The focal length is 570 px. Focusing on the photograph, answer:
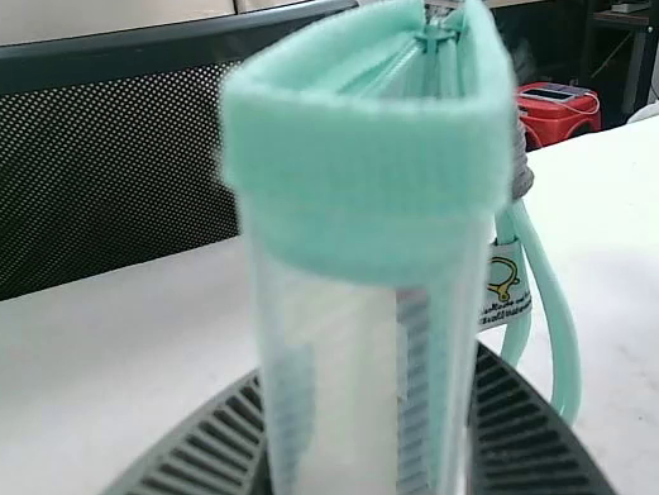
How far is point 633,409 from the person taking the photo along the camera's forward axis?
280 millimetres

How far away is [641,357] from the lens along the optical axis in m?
0.311

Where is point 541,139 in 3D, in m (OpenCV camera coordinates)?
(0.667, -0.338, 1.775)

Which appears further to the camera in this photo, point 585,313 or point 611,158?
point 611,158

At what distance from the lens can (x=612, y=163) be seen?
53.9 centimetres

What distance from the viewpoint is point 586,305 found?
14.02 inches

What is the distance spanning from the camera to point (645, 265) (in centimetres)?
38.7

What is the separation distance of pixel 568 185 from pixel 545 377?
0.261 metres

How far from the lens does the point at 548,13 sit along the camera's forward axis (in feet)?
6.655

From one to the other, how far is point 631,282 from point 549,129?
4.923 ft

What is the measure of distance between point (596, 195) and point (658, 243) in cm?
9.0

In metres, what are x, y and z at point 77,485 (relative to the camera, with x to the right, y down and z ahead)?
(-0.123, 0.116, 0.284)

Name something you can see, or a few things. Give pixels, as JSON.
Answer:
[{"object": "pouch", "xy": [359, 181]}]

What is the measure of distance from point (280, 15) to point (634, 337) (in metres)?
0.297

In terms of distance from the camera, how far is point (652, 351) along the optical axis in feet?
1.031

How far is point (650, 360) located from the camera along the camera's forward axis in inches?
12.14
